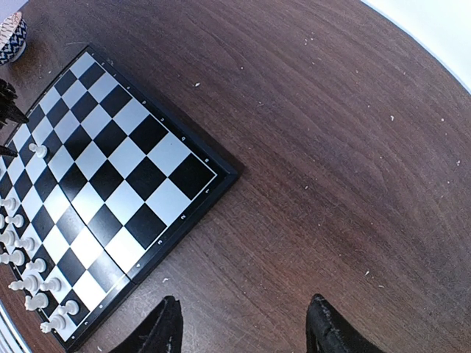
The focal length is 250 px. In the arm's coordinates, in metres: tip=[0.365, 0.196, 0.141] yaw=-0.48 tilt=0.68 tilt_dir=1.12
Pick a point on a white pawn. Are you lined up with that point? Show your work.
White pawn: at (71, 308)
Where the gripper would land if lowered vertically: (246, 271)
Offset right in the image ≈ -0.181 m
Offset up in the image ≈ -0.053 m
Image right, in the arm's axes = (cos(yaw), sin(yaw)) = (cos(-0.48), sin(-0.48)) = (0.887, -0.462)
Image up, in the arm's axes = (-sin(yaw), cos(yaw)) = (0.462, 0.887)
Move = offset right × image right + offset up × image up = -0.181 × (0.887, -0.462) + (-0.053) × (0.462, 0.887) = (-0.185, 0.037) m
Target = tip + move = (0.365, 0.196) + (-0.185, 0.037) = (0.180, 0.233) m
Length of the move = √((-0.185)² + 0.037²) = 0.189 m
Lined up (within 0.02 m)? 0.189 ≥ 0.02, so no
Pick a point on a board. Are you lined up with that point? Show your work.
Board: at (125, 180)
Where the gripper would land if lowered vertically: (246, 271)
Offset right in the image ≈ -0.113 m
Offset up in the image ≈ 0.083 m
Image right, in the arm's axes = (cos(yaw), sin(yaw)) = (cos(-0.48), sin(-0.48)) = (0.887, -0.462)
Image up, in the arm's axes = (-sin(yaw), cos(yaw)) = (0.462, 0.887)
Move = offset right × image right + offset up × image up = -0.113 × (0.887, -0.462) + 0.083 × (0.462, 0.887) = (-0.062, 0.126) m
Target = tip + move = (0.365, 0.196) + (-0.062, 0.126) = (0.303, 0.322) m
Length of the move = √((-0.062)² + 0.126²) = 0.140 m
Lined up (within 0.02 m)? 0.140 ≥ 0.02, so no
